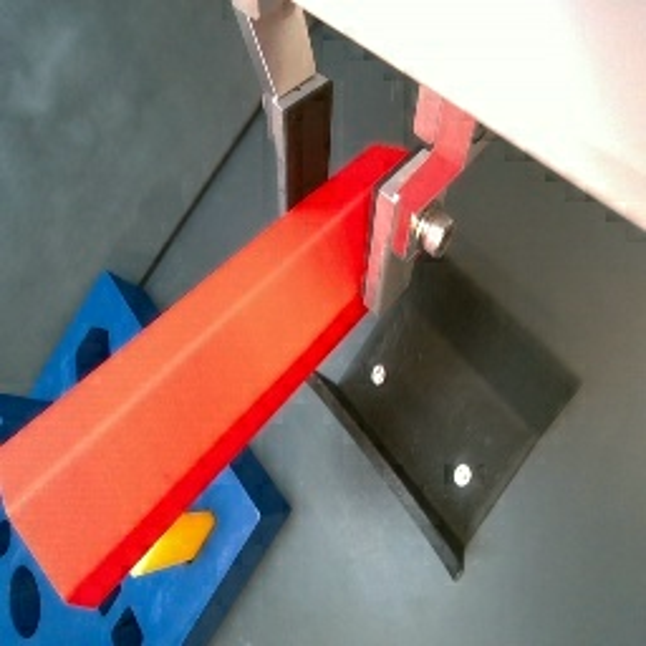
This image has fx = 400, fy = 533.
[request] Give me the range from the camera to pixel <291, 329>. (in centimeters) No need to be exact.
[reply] I'd estimate 13 cm.
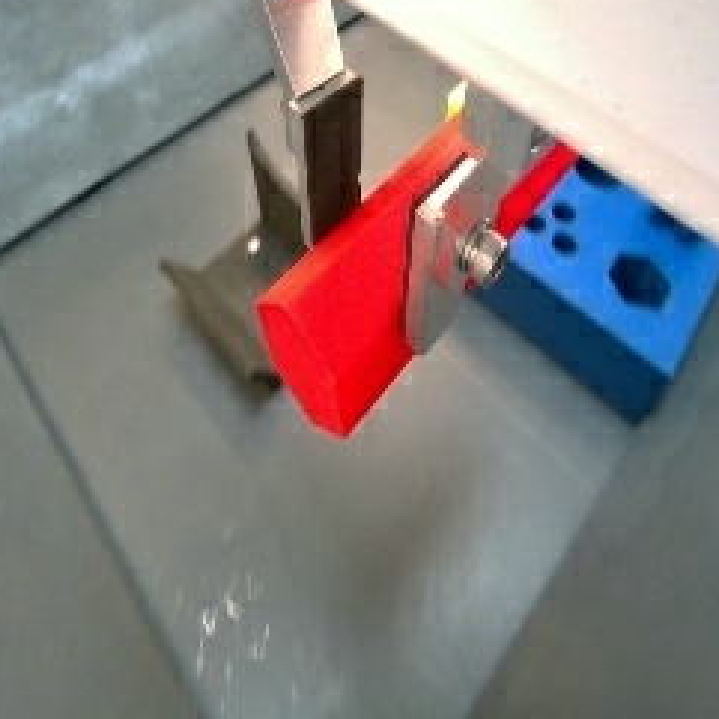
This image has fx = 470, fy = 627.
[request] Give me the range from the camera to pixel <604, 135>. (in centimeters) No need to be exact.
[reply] I'd estimate 6 cm.
